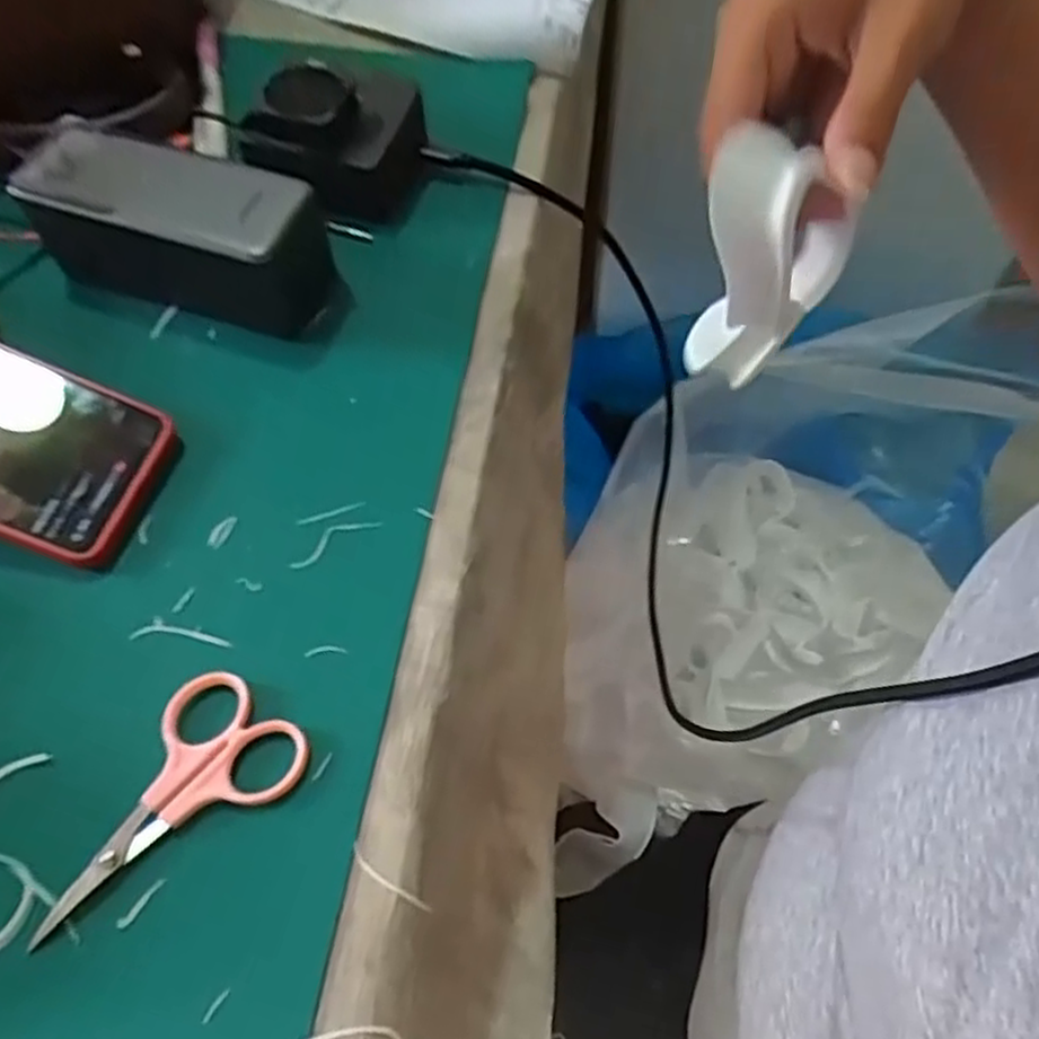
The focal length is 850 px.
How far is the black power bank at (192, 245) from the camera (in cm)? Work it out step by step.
Edges: (9, 179), (337, 273)
True span ≈ 15.8 cm
Apparent span = √((337 - 9)² + (273 - 179)²) = 341 px
Distance = focal length · true span / apparent span = 850 · 15.8 / 341 = 39.4 cm
